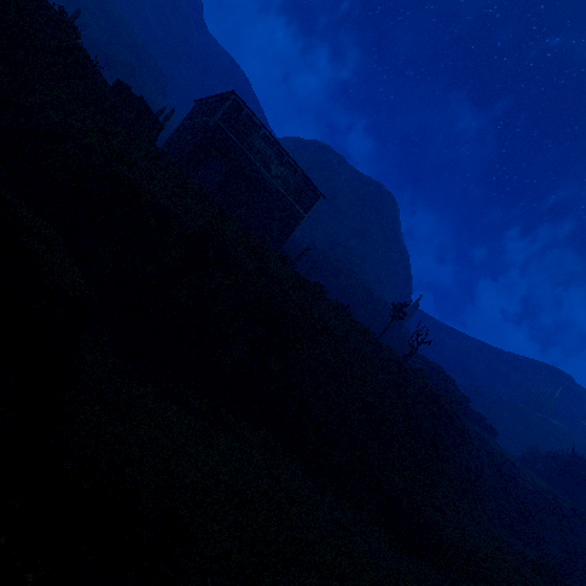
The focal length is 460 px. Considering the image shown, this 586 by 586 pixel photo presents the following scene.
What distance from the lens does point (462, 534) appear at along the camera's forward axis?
15605 millimetres

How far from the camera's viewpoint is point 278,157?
3407cm

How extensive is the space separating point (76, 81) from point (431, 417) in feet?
76.0

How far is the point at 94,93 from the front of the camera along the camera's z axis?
68.6ft

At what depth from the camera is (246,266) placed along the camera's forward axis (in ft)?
58.0

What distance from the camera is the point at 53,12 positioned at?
20110mm

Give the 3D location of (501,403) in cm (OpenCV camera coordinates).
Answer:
(3431, 1821, 7441)

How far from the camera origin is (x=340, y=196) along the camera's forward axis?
72.3m

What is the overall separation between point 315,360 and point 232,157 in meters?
17.4

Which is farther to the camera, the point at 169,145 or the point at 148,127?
the point at 169,145

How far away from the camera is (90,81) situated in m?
20.9

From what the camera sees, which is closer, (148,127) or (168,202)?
(168,202)

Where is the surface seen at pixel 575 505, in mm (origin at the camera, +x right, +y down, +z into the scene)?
(21539, 16241, 33967)

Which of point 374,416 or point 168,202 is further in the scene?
point 374,416

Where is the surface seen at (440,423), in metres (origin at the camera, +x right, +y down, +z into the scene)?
(8.05, 7.15, 24.63)

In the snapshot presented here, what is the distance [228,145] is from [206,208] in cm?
1461

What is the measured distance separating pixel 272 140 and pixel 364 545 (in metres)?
28.1

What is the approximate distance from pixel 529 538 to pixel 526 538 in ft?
0.81

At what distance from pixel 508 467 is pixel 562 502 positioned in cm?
432

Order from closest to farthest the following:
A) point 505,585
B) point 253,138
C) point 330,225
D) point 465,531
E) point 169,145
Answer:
point 505,585
point 465,531
point 253,138
point 169,145
point 330,225

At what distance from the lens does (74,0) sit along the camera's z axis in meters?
58.7

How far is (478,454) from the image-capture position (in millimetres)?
33607

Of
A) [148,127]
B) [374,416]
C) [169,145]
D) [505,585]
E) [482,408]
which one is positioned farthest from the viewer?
[482,408]
